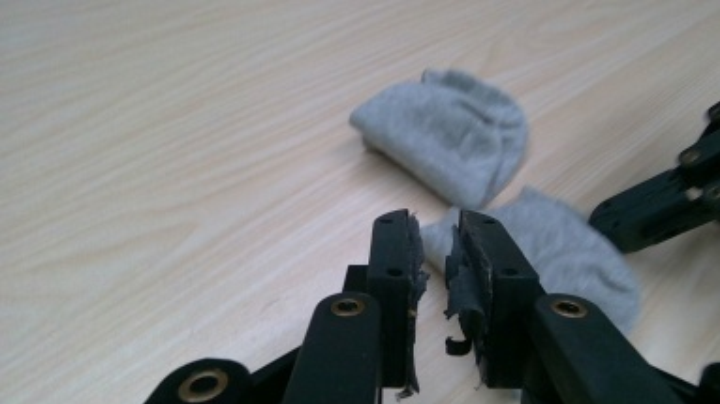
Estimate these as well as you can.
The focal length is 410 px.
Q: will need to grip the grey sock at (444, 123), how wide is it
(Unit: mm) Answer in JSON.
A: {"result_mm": 78}
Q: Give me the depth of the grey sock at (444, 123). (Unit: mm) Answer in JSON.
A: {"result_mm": 204}
